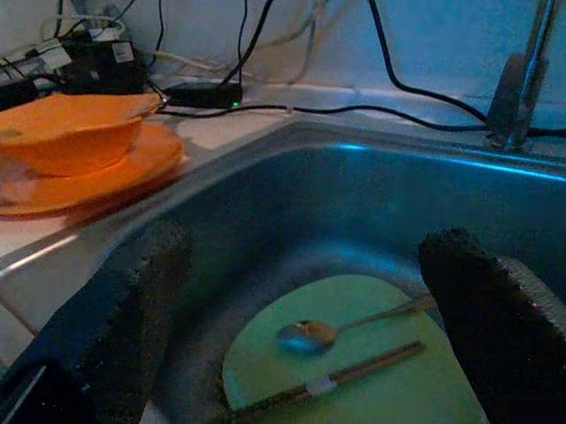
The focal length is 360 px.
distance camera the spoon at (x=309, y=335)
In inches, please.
Around 14.0 inches
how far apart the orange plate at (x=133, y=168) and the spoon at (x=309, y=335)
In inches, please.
Around 10.0 inches
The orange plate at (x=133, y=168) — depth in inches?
Around 15.0 inches
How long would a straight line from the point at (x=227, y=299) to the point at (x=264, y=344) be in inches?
Around 2.7 inches
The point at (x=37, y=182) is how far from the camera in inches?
Around 14.4 inches
